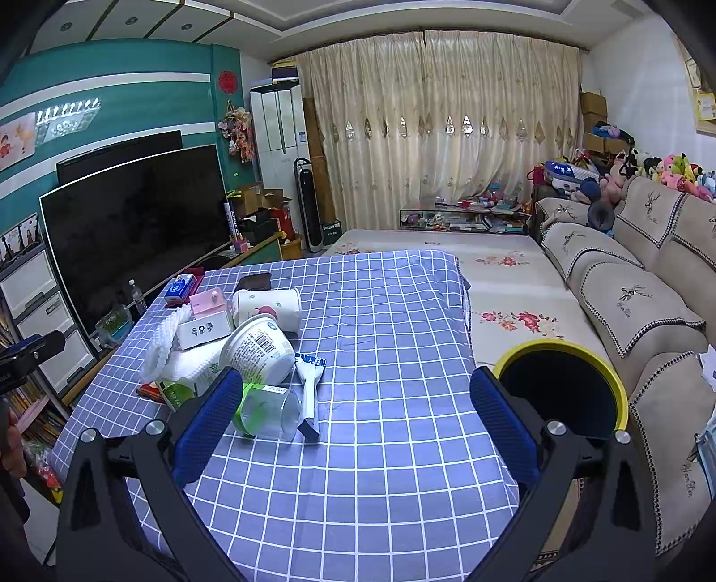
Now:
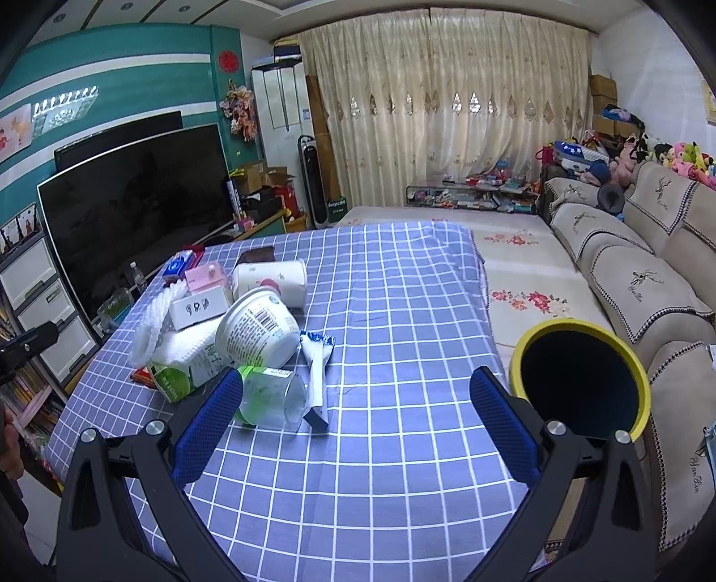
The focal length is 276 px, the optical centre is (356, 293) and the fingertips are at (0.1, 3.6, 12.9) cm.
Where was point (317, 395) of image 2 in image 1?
[310, 410]
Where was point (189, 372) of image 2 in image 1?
[195, 388]
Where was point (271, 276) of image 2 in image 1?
[269, 303]
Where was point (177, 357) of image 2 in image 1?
[184, 374]
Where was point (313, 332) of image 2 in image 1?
[306, 354]
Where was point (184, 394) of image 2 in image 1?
[186, 399]
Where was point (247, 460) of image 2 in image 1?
[247, 466]
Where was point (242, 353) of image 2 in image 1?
[244, 372]
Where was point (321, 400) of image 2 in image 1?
[313, 413]
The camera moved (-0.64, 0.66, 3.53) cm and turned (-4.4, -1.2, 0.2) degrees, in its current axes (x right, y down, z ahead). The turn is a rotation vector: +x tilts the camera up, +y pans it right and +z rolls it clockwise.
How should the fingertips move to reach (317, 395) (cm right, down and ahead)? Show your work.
Match in image 1: (310, 410)
Lens distortion: too large to triangulate
Estimated depth: about 20.0 cm
Right of the camera: about -2.9 cm
Down from the camera: about 7.9 cm
From the fingertips = (right, down, depth) - fingertips = (-2.9, 7.9, 20.0) - (0.1, 3.6, 12.9) = (-3.0, 4.3, 7.1) cm
Between the fingers? no
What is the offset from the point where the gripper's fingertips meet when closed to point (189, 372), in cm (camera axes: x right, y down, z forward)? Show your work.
Match in image 1: (195, 388)
Lens distortion: too large to triangulate
Estimated depth: about 24.0 cm
Right of the camera: about -17.2 cm
Down from the camera: about 8.2 cm
From the fingertips = (right, down, depth) - fingertips = (-17.2, 8.2, 24.0) - (0.1, 3.6, 12.9) = (-17.3, 4.6, 11.1) cm
Between the fingers? no
